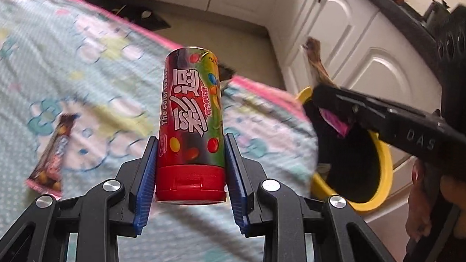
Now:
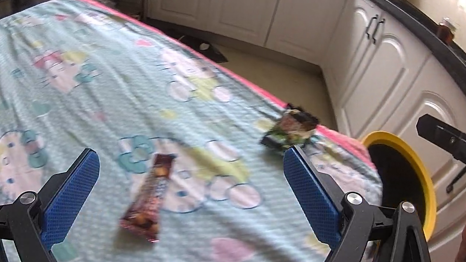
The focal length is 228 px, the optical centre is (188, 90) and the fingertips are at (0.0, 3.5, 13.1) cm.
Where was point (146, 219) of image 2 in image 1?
[48, 177]
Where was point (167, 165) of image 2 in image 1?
[68, 124]
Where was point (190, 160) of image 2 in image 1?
[92, 118]
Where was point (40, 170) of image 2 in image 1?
out of view
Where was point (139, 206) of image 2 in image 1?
[42, 165]
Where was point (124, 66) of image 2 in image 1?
[41, 36]
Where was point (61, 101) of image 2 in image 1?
out of view
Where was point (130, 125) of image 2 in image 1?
[40, 91]
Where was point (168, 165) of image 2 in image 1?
[69, 124]
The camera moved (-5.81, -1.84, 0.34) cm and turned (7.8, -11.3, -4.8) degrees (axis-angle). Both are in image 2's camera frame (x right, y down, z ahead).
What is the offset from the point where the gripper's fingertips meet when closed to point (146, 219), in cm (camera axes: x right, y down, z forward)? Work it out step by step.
Match in image 1: (48, 177)
Lens distortion: too large to triangulate
Depth by eye ~ 15.9 cm
Right of the camera ~ -3.4 cm
Down from the camera ~ 10.3 cm
From the fingertips = (right, down, depth) - fingertips = (-3.4, 10.3, 15.9) - (0.0, 3.5, 13.1) = (-3.4, 6.8, 2.8) cm
Between the fingers? no
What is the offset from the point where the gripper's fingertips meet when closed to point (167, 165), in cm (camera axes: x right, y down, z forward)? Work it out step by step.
Match in image 1: (68, 124)
Lens distortion: too large to triangulate
Depth by eye ~ 20.3 cm
Right of the camera ~ -2.0 cm
Down from the camera ~ 7.0 cm
From the fingertips = (right, down, depth) - fingertips = (-2.0, 7.0, 20.3) - (0.0, 3.5, 13.1) = (-2.0, 3.5, 7.2) cm
Between the fingers? no
